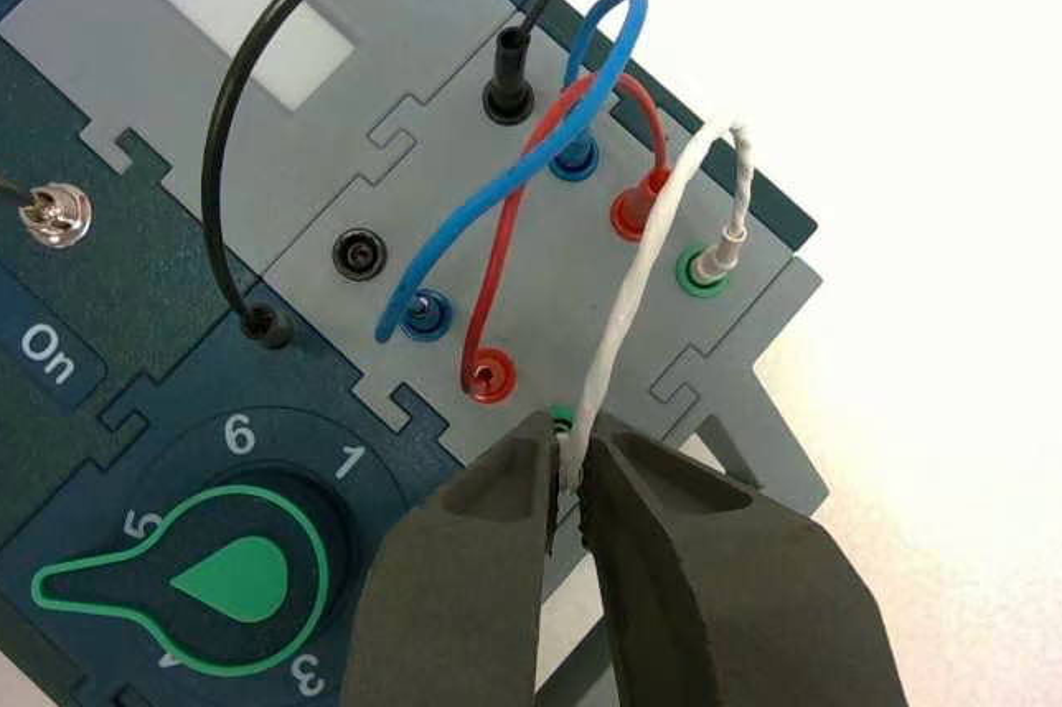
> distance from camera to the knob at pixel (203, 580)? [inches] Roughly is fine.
Its depth is about 6 in.
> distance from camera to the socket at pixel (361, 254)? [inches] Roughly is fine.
Its depth is about 7 in.
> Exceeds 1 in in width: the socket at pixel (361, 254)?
No
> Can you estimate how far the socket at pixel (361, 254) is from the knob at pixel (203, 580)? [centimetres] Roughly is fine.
Close to 8 cm.
